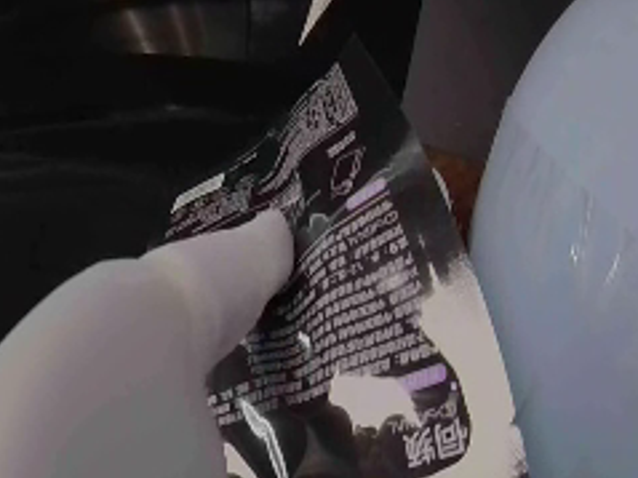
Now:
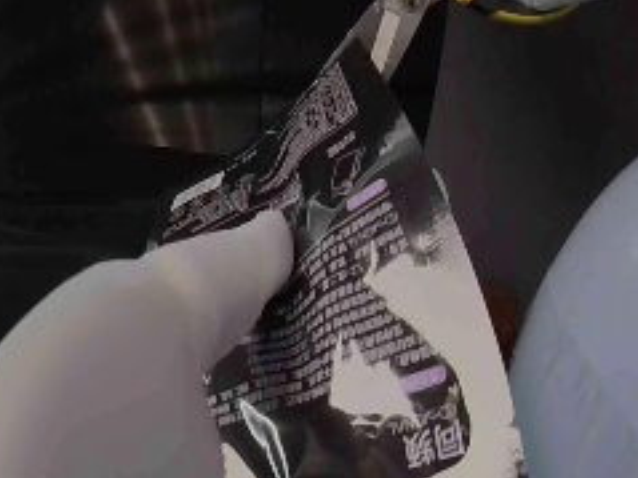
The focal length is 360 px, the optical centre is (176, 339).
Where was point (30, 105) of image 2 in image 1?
[10, 26]
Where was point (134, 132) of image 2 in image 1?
[118, 40]
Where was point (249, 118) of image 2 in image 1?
[238, 18]
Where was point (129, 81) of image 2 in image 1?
out of view
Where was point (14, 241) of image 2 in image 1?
[4, 166]
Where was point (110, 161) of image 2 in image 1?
[97, 73]
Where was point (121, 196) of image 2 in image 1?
[110, 107]
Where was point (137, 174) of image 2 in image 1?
[125, 84]
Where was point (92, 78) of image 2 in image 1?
out of view
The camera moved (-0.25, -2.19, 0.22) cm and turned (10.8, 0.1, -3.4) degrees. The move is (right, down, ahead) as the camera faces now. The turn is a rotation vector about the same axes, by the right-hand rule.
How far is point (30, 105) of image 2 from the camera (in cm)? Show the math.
Match in image 1: (10, 26)
Lens distortion: too large to triangulate
Estimated depth ~ 119.0 cm
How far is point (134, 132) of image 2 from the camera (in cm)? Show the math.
Match in image 1: (118, 40)
Lens distortion: too large to triangulate
Estimated depth ~ 116.7 cm
